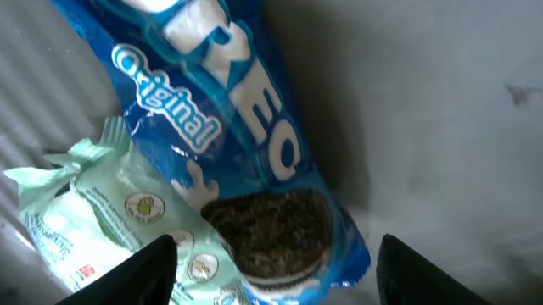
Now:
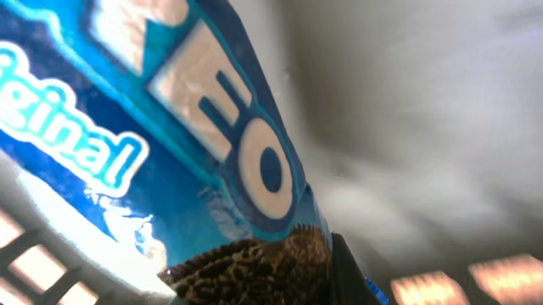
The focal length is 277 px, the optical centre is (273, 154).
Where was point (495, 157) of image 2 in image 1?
[503, 218]
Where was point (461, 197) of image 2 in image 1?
[468, 257]
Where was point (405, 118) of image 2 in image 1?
[413, 179]
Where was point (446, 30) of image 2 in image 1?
[457, 97]
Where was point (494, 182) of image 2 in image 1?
[501, 243]
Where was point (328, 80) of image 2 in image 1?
[334, 139]
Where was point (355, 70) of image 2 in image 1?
[362, 131]
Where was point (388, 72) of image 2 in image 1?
[396, 134]
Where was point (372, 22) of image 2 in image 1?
[381, 85]
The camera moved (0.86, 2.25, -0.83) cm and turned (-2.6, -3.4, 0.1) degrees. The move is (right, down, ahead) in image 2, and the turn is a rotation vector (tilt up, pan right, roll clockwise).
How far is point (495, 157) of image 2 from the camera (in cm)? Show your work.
Match in image 1: (503, 218)
Lens distortion: small
Without the rotation = (503, 218) rotated by (2.6, 3.4, -0.1) degrees = (530, 207)
Shift in y = 207 - 157 = 50 px
Pixels from centre = 207 - 154 = 53 px
Depth = (focal length * move down - pixels from centre * move ahead) / shift = (277 * 2.25 - 53 * (-0.83)) / 50 = (623.25 - (-43.99)) / 50 = 667.24 / 50 = 13.3 cm
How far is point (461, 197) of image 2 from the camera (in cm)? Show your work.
Match in image 1: (468, 257)
Lens distortion: small
Without the rotation = (468, 257) rotated by (2.6, 3.4, -0.1) degrees = (490, 247)
Shift in y = 247 - 197 = 50 px
Pixels from centre = 247 - 154 = 93 px
Depth = (focal length * move down - pixels from centre * move ahead) / shift = (277 * 2.25 - 93 * (-0.83)) / 50 = (623.25 - (-77.19)) / 50 = 700.44 / 50 = 14.0 cm
